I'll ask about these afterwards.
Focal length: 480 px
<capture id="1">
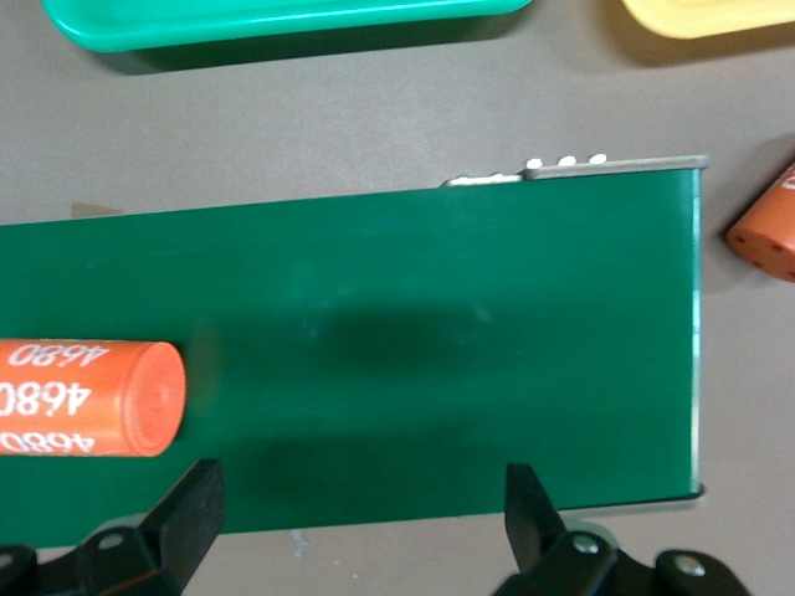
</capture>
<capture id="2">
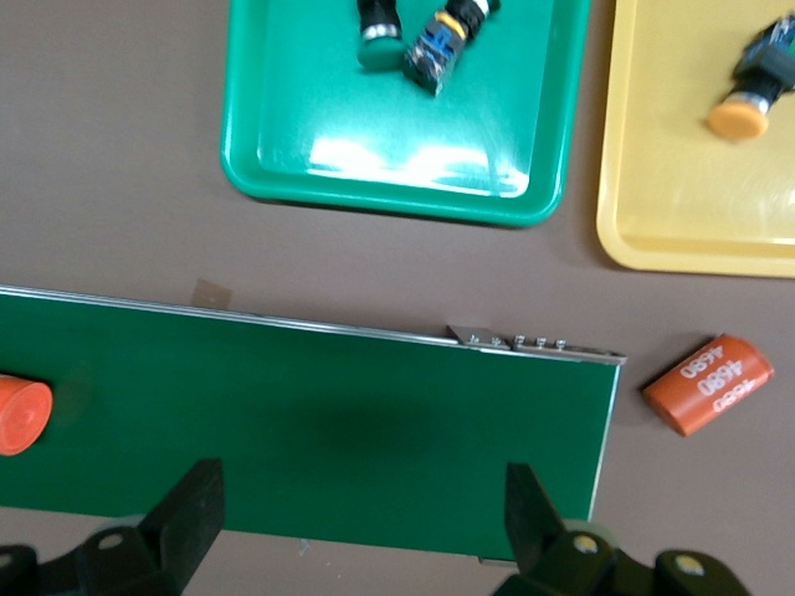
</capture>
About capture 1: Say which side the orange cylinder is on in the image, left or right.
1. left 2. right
1.
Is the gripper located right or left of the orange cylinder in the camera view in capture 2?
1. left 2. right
1.
